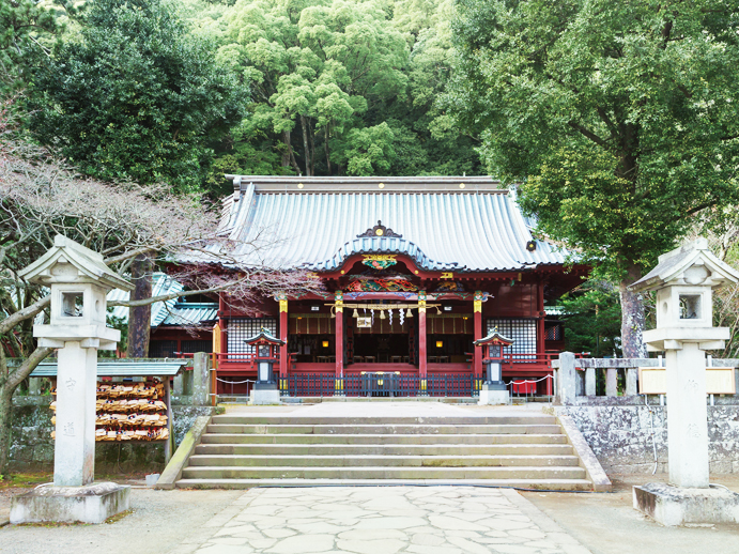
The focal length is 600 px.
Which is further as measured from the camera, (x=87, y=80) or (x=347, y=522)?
(x=87, y=80)

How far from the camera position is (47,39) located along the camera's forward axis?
1632cm

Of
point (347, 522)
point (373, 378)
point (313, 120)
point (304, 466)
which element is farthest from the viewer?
point (313, 120)

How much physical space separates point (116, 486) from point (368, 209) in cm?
1605

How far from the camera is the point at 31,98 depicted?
15122mm

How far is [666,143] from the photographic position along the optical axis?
12.1 meters

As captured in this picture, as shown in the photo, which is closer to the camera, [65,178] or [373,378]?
[65,178]

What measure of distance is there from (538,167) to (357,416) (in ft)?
23.2

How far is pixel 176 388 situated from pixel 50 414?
2.23 metres

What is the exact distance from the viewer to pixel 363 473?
31.4 feet

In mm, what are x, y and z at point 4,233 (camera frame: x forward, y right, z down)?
(12187, -7323, -869)

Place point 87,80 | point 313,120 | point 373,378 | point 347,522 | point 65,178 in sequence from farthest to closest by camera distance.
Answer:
point 313,120 > point 373,378 > point 87,80 > point 65,178 > point 347,522

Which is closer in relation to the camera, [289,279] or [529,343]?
[289,279]

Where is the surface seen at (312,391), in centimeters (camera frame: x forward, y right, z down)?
(1818, -171, 347)

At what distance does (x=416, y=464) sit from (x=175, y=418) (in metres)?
4.52

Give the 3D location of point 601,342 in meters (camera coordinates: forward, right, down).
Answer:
(21.84, 8.45, 2.40)

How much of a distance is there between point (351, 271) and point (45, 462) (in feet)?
32.7

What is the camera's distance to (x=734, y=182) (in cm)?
1195

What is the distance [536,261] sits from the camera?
59.7ft

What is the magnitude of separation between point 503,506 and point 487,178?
16.9 m

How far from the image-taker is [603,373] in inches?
842

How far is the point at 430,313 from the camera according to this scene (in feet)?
66.6

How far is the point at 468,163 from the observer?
113 feet
